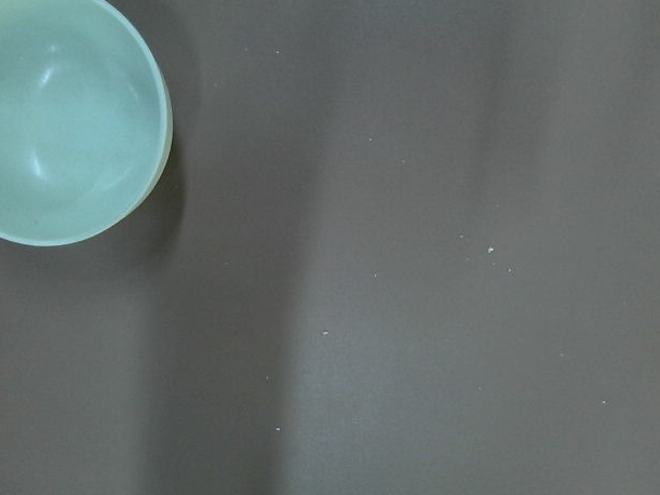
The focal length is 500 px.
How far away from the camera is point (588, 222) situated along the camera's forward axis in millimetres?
301

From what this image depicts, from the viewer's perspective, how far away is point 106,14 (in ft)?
0.827

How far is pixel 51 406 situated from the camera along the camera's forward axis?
0.330 m

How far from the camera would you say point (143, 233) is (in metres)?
0.315

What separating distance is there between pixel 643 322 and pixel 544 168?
0.113 meters

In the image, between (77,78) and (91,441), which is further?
(91,441)

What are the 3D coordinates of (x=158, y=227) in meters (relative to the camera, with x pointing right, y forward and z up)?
(-0.108, 0.314, 0.013)

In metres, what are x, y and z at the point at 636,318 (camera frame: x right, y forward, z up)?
(0.188, 0.306, -0.043)

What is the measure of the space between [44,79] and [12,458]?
25.0cm

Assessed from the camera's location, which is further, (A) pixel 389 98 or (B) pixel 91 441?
(B) pixel 91 441

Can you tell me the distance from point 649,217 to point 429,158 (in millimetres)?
136

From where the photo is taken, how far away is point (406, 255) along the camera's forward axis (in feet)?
1.013

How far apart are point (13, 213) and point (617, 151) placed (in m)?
0.350

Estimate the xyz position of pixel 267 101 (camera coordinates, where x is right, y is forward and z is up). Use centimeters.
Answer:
(-3.8, 30.2, 8.9)

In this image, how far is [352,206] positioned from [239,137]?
0.268 ft

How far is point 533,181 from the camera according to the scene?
0.300 m

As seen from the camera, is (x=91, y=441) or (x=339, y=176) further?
(x=91, y=441)

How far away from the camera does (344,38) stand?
296 millimetres

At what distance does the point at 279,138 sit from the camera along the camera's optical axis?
0.305m

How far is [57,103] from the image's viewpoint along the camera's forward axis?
304 mm

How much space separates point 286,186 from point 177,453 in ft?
0.621
